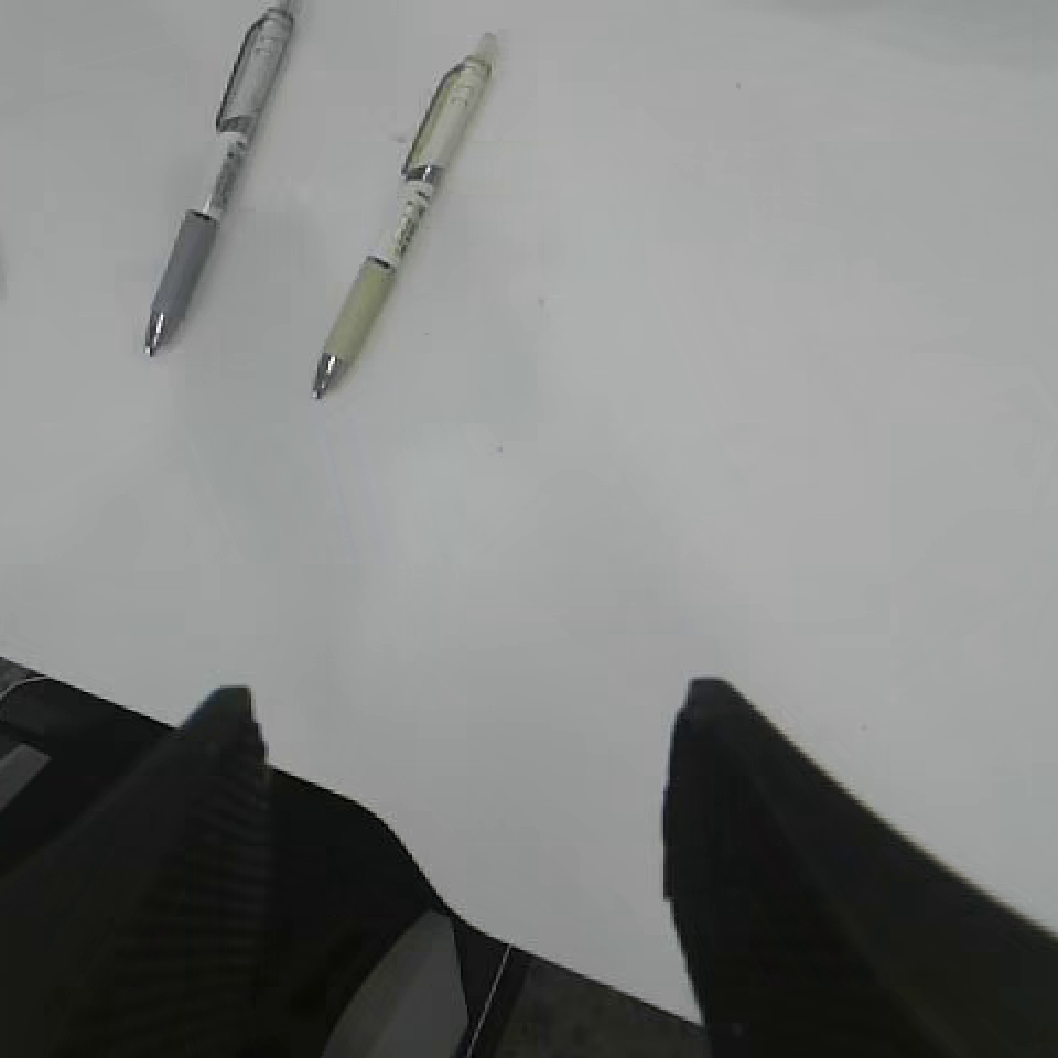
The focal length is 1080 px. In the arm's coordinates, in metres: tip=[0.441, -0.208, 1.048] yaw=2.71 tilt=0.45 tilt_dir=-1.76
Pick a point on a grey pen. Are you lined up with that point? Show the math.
Grey pen: pixel (263, 45)
Spot straight below the gripper: (533, 563)
Gap right in the image ≈ -0.100 m
Gap up in the image ≈ 0.193 m
Image right, in the arm's axes = (cos(yaw), sin(yaw)) = (cos(2.71), sin(2.71)) = (-0.908, 0.418)
Image up, in the arm's axes = (-sin(yaw), cos(yaw)) = (-0.418, -0.908)
Move = gap right × image right + gap up × image up = -0.100 × (-0.908, 0.418) + 0.193 × (-0.418, -0.908) = (0.010, -0.217) m
Goal = tip + move = (0.441, -0.208) + (0.010, -0.217) = (0.451, -0.425) m
Length of the move = √(0.010² + (-0.217)²) = 0.217 m
Lined up (within 0.02 m)? 0.217 ≥ 0.02, so no
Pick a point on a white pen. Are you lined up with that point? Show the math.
White pen: pixel (459, 89)
Spot straight below the gripper: (533, 563)
Gap right in the image ≈ -0.027 m
Gap up in the image ≈ 0.173 m
Image right, in the arm's axes = (cos(yaw), sin(yaw)) = (cos(2.71), sin(2.71)) = (-0.908, 0.418)
Image up, in the arm's axes = (-sin(yaw), cos(yaw)) = (-0.418, -0.908)
Move = gap right × image right + gap up × image up = -0.027 × (-0.908, 0.418) + 0.173 × (-0.418, -0.908) = (-0.048, -0.168) m
Goal = tip + move = (0.441, -0.208) + (-0.048, -0.168) = (0.393, -0.376) m
Length of the move = √((-0.048)² + (-0.168)²) = 0.175 m
Lined up (within 0.02 m)? 0.175 ≥ 0.02, so no
